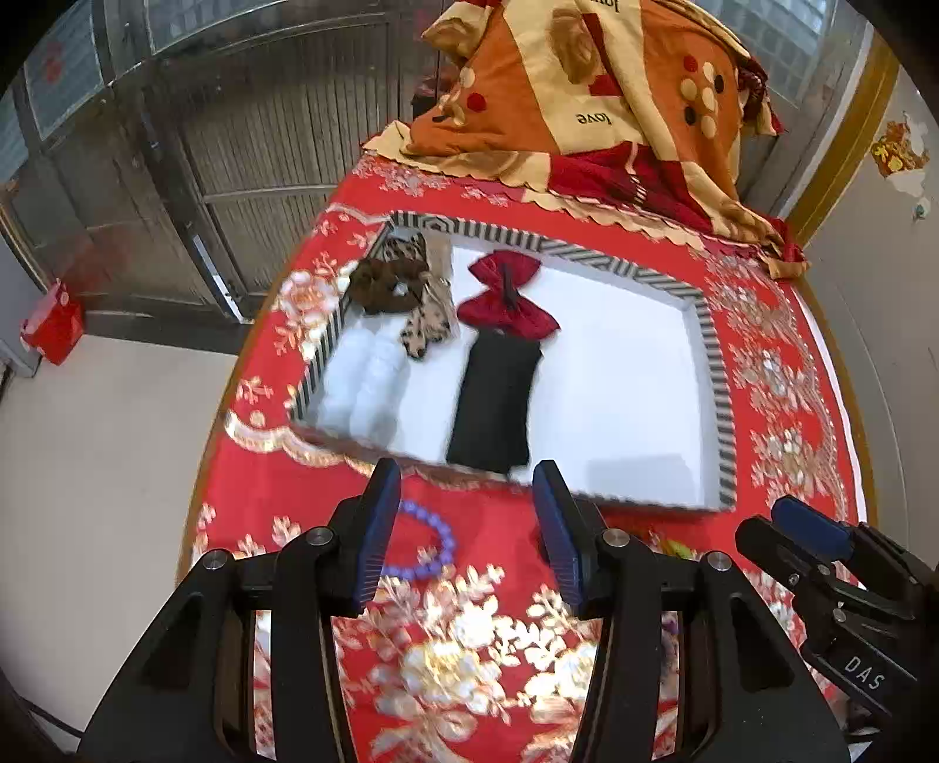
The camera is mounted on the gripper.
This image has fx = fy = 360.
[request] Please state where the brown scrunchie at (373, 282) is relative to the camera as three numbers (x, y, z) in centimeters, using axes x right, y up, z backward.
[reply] [-7.2, 8.1, -27.3]
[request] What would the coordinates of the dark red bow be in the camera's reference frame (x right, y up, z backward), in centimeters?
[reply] [3.5, 10.0, -31.0]
